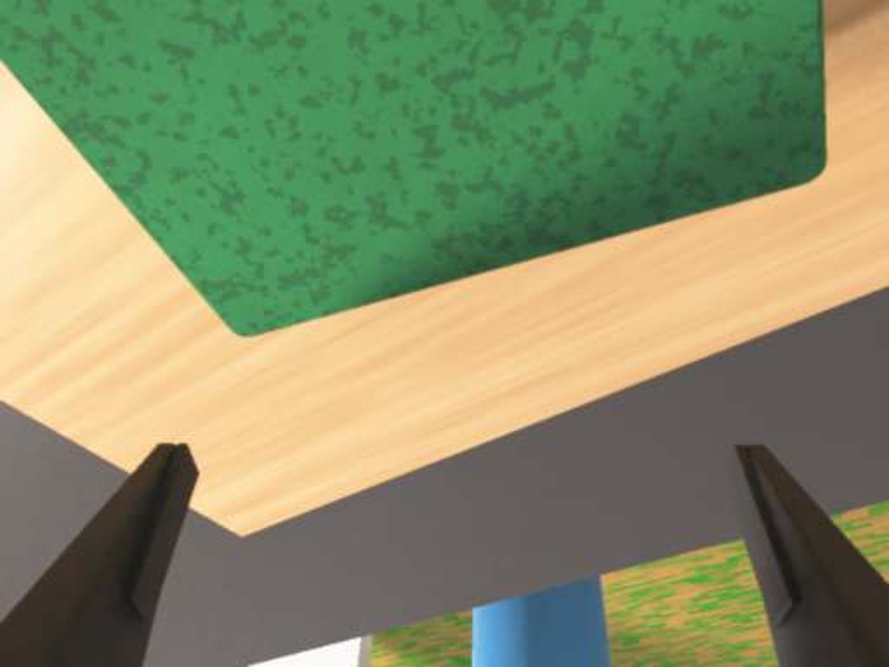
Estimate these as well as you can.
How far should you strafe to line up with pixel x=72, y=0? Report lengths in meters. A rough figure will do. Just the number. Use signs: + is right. -0.05
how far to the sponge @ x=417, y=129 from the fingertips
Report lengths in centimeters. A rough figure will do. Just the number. 6
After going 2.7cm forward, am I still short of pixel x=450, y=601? yes
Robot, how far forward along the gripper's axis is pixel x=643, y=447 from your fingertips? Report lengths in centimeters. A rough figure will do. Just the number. 6
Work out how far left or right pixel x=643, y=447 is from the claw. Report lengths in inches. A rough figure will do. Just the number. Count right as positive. +2
